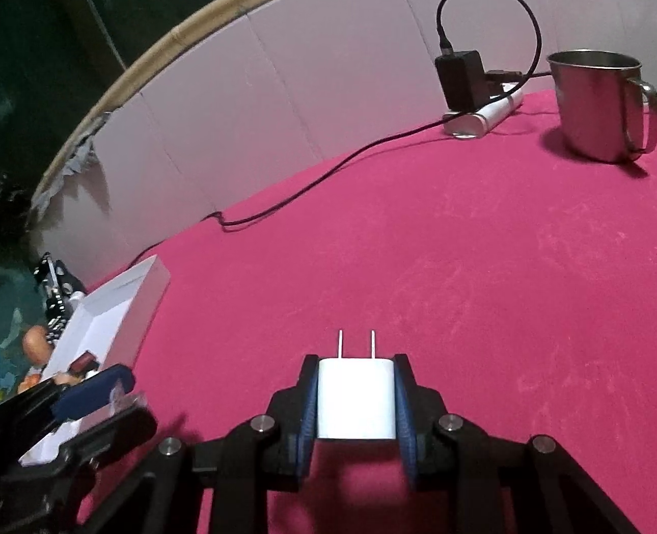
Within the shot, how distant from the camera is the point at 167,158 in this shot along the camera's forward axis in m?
0.433

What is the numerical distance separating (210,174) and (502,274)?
43.4cm

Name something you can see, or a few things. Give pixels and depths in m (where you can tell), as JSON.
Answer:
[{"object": "black charger", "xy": [462, 79], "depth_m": 0.264}, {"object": "steel mug", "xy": [597, 103]}, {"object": "white power strip", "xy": [485, 113], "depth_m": 0.282}, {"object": "magenta tablecloth", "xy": [536, 293], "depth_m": 0.145}]

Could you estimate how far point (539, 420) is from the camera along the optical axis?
0.330ft

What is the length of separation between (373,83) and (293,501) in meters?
0.442

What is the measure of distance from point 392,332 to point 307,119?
338 mm

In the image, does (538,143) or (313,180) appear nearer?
(538,143)

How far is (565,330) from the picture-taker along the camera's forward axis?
0.121 meters

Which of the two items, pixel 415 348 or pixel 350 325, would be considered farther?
pixel 350 325

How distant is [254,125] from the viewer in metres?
0.406

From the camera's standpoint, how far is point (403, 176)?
30.3cm

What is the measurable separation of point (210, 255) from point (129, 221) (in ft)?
0.875

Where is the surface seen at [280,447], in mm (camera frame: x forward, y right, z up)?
(72, -13, -47)

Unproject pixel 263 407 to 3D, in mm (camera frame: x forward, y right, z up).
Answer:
(178, -42, -87)

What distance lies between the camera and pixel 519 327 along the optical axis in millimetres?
138

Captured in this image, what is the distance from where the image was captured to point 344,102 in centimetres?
38.5

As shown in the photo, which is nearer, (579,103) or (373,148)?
(579,103)

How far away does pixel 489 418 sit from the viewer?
11.4 centimetres
